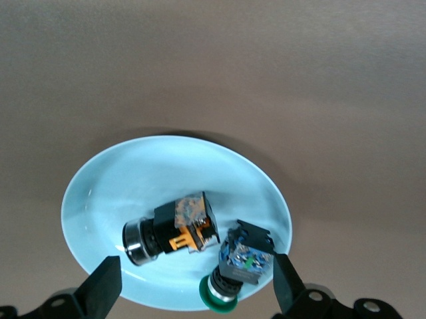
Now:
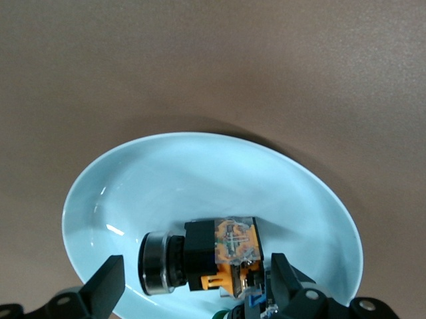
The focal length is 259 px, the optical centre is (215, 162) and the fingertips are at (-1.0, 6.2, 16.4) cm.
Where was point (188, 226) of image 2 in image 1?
[156, 210]
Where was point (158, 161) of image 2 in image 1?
[122, 164]
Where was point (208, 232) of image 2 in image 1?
[170, 210]
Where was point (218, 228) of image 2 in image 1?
[178, 205]
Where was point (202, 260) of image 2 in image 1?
[167, 228]
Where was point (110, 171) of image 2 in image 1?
[91, 178]
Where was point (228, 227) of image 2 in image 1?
[185, 203]
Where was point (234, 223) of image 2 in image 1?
[190, 199]
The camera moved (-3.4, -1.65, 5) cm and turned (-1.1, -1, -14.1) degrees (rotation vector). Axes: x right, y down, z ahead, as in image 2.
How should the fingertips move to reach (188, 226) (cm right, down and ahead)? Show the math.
In image 1: (156, 210)
Lens distortion: small
Without the rotation = (156, 210) rotated by (1.1, 1, 14.1) degrees = (152, 190)
Disparity in x = 152 - 188 = -36 px
Pixels from centre = 152 - 215 = -63 px
Depth = (focal length × move right - pixels from centre × move ahead) / disparity = (259 × (-3.4) - (-63) × 5) / (-36) = (-880.6 - (-315)) / (-36) = -565.6 / (-36) = 15.7 cm
Right of the camera = (x - centre x) × depth / focal length = (188 - 215) × 15.7 / 259 = -1.6 cm
Down from the camera = (y - centre y) × depth / focal length = (226 - 162) × 15.7 / 259 = 3.9 cm
From the fingertips = (right, down, depth) - fingertips = (-1.6, 3.9, 15.7) - (-1.0, 6.2, 16.4) = (-0.6, -2.3, -0.7) cm
Between the fingers? no
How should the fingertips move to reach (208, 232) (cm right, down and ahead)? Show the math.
In image 1: (170, 210)
Lens distortion: small
Without the rotation = (170, 210) rotated by (1.1, 1, 14.1) degrees = (165, 193)
Disparity in x = 165 - 208 = -43 px
Pixels from centre = 165 - 215 = -50 px
Depth = (focal length × move right - pixels from centre × move ahead) / disparity = (259 × (-3.4) - (-50) × 5) / (-43) = (-880.6 - (-250)) / (-43) = -630.6 / (-43) = 14.7 cm
Right of the camera = (x - centre x) × depth / focal length = (208 - 215) × 14.7 / 259 = -0.4 cm
Down from the camera = (y - centre y) × depth / focal length = (232 - 162) × 14.7 / 259 = 4.0 cm
From the fingertips = (right, down, depth) - fingertips = (-0.4, 4.0, 14.7) - (-1.0, 6.2, 16.4) = (0.6, -2.2, -1.7) cm
Between the fingers? no
